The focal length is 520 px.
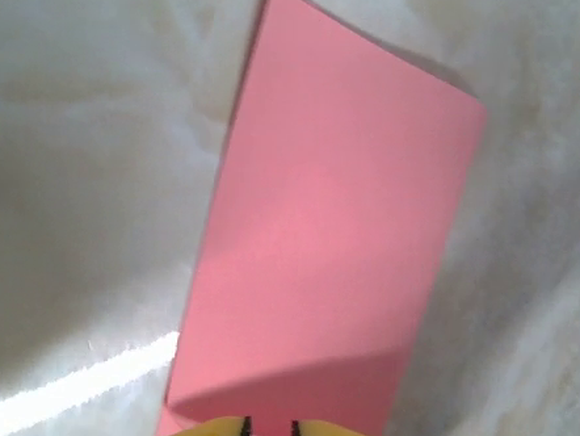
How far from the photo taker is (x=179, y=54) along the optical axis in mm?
104

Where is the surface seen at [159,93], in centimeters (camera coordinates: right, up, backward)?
(-2.6, 2.4, -10.3)

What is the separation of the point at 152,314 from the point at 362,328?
8.0cm

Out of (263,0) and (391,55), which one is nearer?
(263,0)

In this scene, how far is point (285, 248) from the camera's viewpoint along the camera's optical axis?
0.137 meters

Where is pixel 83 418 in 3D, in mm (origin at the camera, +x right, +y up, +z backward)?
(-44, -43, -106)

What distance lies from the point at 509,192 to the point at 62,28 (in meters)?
0.186

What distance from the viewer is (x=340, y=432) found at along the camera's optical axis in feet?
0.267

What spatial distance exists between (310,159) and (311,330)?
0.166 feet

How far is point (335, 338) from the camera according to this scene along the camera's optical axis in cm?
16.0

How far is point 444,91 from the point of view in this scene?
17.0cm

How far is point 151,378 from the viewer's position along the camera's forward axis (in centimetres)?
11.6

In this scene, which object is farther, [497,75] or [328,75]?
[497,75]

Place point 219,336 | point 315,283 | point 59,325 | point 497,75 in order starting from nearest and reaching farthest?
point 59,325, point 219,336, point 315,283, point 497,75

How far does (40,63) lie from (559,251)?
26.9cm

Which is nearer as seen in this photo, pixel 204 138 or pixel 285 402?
pixel 204 138

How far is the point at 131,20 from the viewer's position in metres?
0.096

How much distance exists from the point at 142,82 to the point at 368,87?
6.7 centimetres

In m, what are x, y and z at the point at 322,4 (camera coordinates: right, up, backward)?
(0.008, 0.051, -0.127)

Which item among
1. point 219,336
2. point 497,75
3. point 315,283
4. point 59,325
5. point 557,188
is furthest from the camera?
point 557,188

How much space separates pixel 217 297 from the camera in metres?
0.124

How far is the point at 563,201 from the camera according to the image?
26.4cm

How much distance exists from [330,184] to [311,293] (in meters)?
0.031
